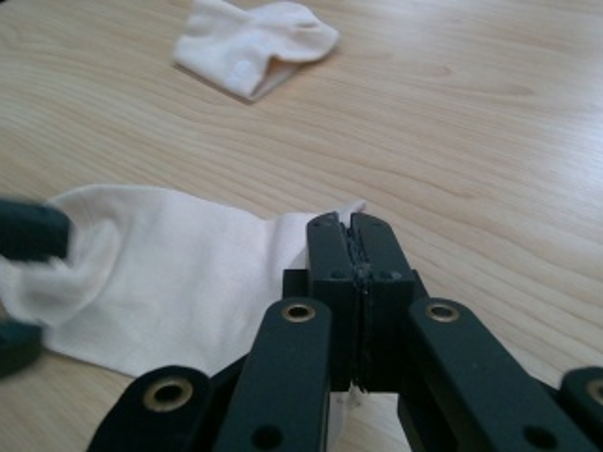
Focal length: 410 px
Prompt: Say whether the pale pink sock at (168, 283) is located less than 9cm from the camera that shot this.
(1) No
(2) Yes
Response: 1

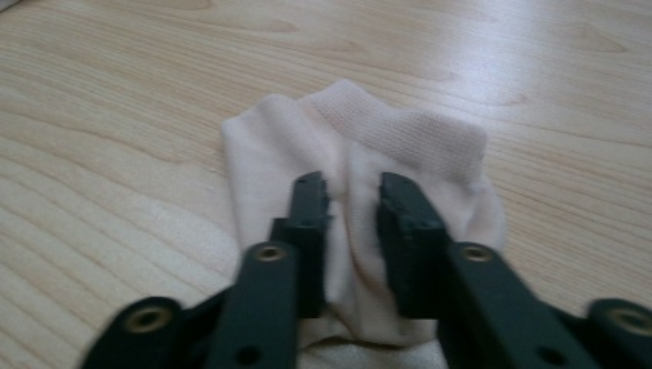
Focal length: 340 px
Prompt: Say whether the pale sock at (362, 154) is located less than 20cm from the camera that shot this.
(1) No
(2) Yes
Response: 2

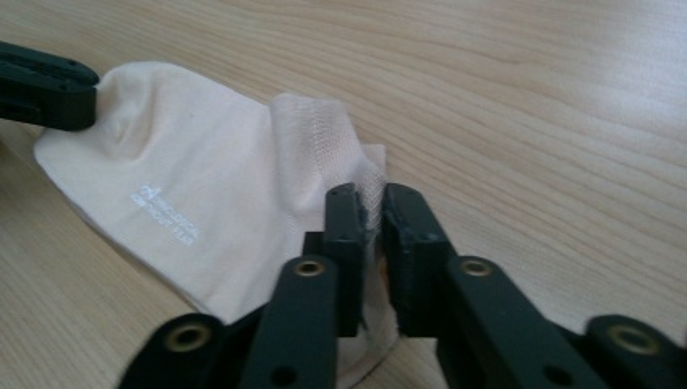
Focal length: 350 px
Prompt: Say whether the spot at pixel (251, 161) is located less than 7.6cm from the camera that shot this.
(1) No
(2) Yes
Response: 1

